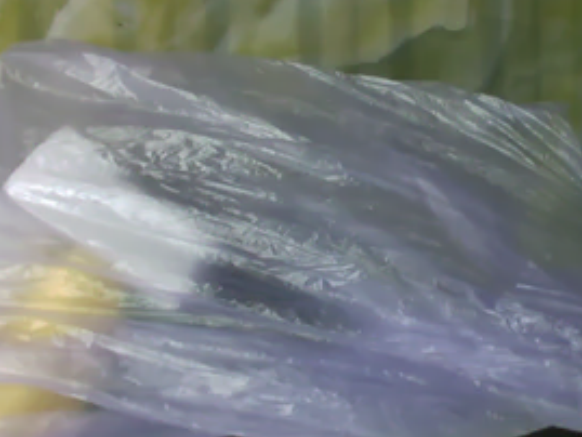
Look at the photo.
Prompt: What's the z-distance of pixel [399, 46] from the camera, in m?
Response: around 0.420 meters

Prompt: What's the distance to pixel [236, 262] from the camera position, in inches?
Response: around 12.2 inches

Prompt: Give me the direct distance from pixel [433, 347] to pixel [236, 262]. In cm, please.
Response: around 6.6 centimeters

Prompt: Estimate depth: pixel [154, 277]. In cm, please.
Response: around 31.5 centimeters

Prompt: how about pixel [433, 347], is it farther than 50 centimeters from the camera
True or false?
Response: false

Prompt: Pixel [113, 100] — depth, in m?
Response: around 0.326 meters

